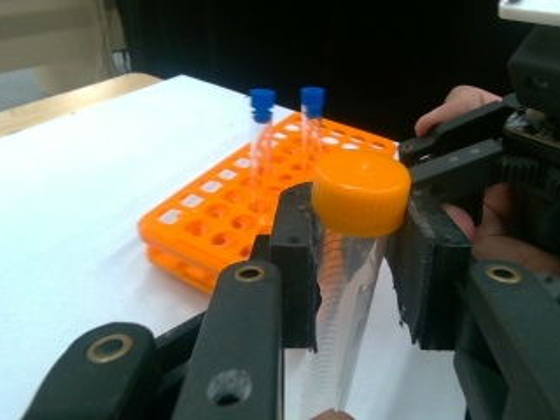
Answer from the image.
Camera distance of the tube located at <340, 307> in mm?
96

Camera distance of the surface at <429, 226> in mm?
80

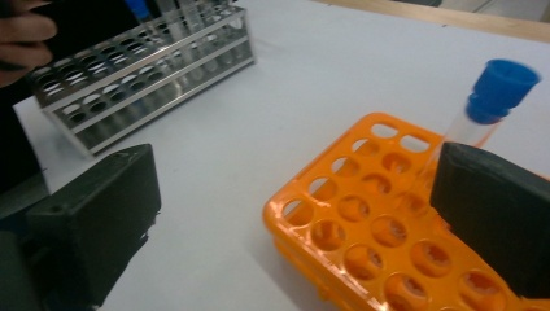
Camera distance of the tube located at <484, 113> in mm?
103

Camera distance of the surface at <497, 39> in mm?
339

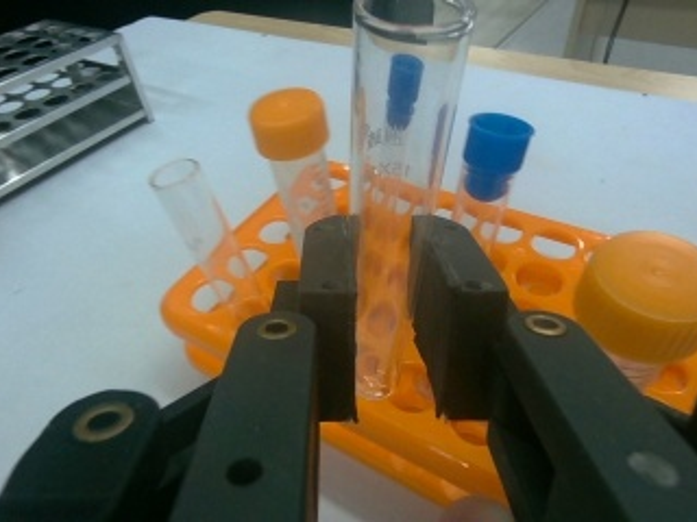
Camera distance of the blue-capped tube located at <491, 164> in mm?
120

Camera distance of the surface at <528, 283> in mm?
190

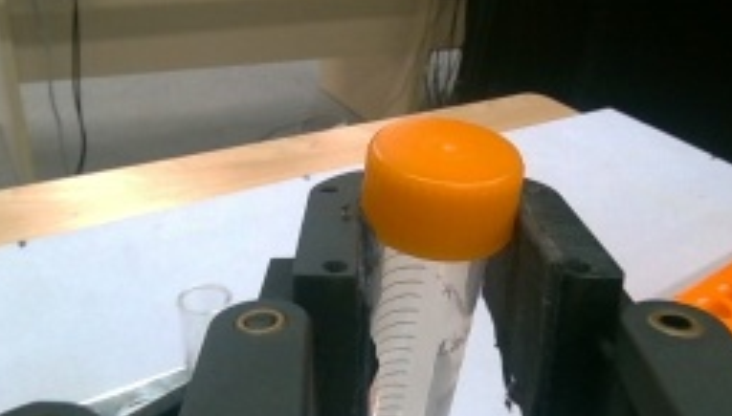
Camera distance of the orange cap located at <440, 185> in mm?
86

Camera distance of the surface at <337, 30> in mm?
1821

